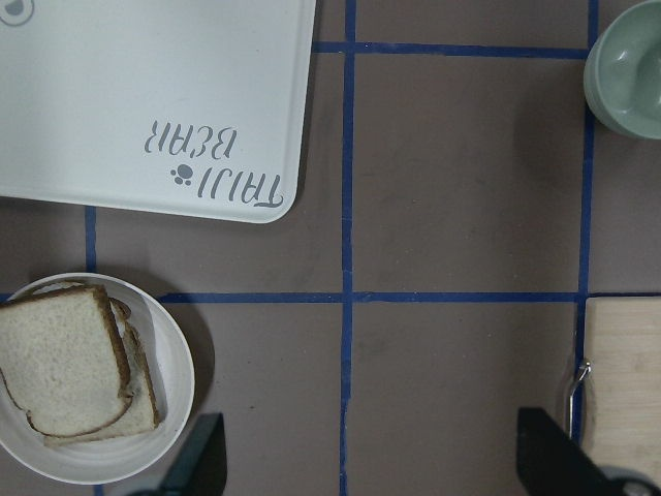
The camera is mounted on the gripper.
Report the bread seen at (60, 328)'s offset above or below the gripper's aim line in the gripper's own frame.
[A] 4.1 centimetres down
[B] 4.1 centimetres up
A

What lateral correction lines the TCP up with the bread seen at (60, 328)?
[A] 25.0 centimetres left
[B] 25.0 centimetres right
A

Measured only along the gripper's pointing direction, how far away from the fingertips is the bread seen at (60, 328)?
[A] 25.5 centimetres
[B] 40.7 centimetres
A

